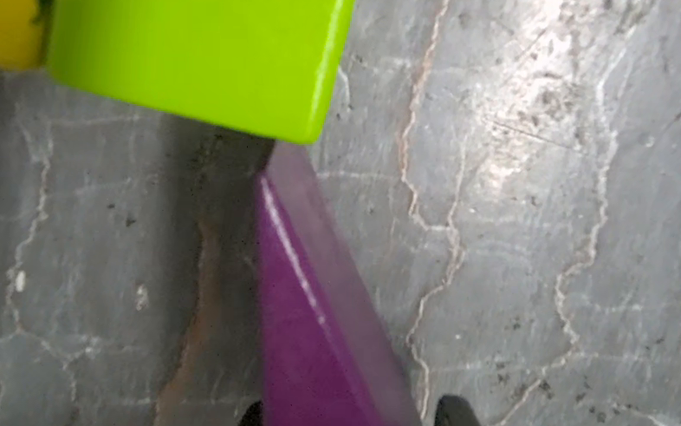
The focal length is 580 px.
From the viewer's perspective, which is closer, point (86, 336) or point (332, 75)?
point (332, 75)

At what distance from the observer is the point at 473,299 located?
106mm

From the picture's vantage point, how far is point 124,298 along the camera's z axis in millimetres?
99

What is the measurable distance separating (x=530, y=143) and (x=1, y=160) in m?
0.083

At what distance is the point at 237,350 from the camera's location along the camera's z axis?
0.105m

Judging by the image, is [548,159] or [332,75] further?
[548,159]

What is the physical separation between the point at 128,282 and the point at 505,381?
0.069 meters

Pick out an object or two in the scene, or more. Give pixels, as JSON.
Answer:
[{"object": "purple wedge", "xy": [318, 335]}]

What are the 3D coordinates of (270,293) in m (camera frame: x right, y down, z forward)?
(-0.008, 0.008, 0.071)

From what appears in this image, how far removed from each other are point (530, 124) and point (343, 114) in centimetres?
3.1

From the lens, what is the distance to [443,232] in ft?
0.328

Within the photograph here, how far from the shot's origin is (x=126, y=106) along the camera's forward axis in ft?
0.287

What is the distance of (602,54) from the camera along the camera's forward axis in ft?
0.298

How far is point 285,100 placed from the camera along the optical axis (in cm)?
6.0

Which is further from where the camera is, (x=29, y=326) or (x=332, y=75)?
(x=29, y=326)

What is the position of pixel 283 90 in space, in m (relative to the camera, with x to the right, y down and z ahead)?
(-0.006, -0.012, 0.059)

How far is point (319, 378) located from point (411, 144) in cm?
3.8

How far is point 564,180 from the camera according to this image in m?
0.099
